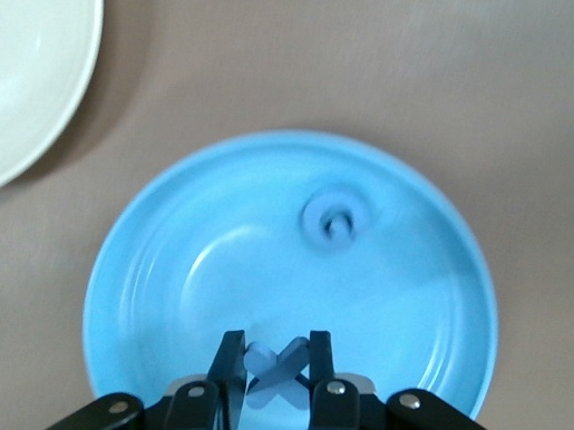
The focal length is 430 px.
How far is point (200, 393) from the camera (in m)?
0.114
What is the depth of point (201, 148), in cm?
22.3
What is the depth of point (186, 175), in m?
0.204
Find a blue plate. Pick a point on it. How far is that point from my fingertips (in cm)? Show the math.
Where the fingertips would meet: at (276, 354), depth ≈ 16.4 cm
Blue plate: at (281, 235), depth ≈ 22.2 cm
Forward = object depth - fingertip depth = 22.2 - 16.4 = 5.8 cm
Right of the fingertips ≈ -0.1 cm
Down from the fingertips ≈ -4.0 cm
Straight-line distance = sqrt(forward^2 + right^2 + down^2) = sqrt(5.8^2 + (-0.1)^2 + (-4.0)^2) = 7.0 cm
